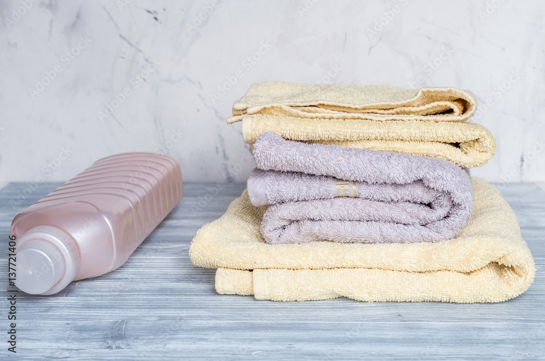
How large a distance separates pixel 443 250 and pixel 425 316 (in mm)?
84

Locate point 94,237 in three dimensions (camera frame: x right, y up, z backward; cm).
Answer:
(-24, -8, -62)

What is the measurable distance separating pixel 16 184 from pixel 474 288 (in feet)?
3.54

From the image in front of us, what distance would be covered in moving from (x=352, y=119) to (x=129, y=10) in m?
0.67

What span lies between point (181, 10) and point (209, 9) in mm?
63

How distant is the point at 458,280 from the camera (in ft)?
1.88

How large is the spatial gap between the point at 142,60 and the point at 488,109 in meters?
0.80

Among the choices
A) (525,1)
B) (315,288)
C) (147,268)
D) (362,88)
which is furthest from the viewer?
(525,1)

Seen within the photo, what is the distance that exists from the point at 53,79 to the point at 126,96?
0.60ft

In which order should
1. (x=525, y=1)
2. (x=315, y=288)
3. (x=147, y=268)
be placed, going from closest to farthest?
(x=315, y=288)
(x=147, y=268)
(x=525, y=1)

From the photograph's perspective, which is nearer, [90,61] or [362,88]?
[362,88]

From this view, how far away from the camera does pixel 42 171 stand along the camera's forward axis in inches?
46.7

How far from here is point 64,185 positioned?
80cm

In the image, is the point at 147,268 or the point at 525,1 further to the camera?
the point at 525,1

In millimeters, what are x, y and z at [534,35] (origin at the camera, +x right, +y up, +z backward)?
(571, 316, -1010)

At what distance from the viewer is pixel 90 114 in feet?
3.71

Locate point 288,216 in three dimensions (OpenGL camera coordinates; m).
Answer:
(0.02, -0.05, -0.63)

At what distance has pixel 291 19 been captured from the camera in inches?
40.4

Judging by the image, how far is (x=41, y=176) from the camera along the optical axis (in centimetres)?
119

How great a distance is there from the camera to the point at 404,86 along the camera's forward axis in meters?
1.05

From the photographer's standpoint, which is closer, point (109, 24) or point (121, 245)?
point (121, 245)

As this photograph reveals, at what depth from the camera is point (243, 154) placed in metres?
1.13

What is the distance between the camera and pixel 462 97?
60cm
